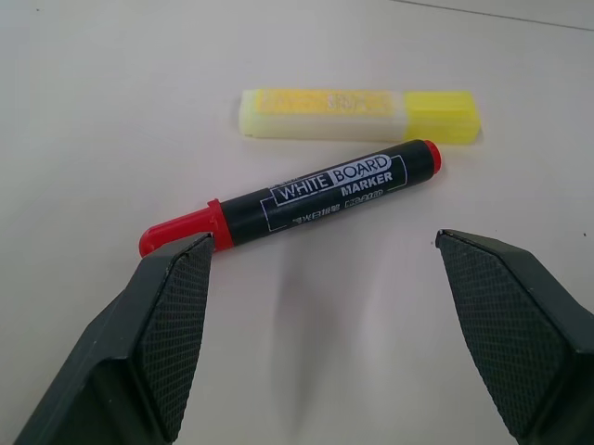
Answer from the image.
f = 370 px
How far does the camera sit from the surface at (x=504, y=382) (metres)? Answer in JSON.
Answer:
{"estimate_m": 0.071}
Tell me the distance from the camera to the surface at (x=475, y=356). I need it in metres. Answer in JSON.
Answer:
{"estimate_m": 0.082}
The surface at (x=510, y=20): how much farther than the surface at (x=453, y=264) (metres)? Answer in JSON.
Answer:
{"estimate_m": 0.142}
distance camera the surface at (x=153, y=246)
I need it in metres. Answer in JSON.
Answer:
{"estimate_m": 0.132}
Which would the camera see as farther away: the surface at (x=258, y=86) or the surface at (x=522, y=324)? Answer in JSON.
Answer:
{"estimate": "surface at (x=258, y=86)"}
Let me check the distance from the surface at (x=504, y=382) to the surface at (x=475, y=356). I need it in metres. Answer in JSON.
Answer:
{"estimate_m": 0.011}
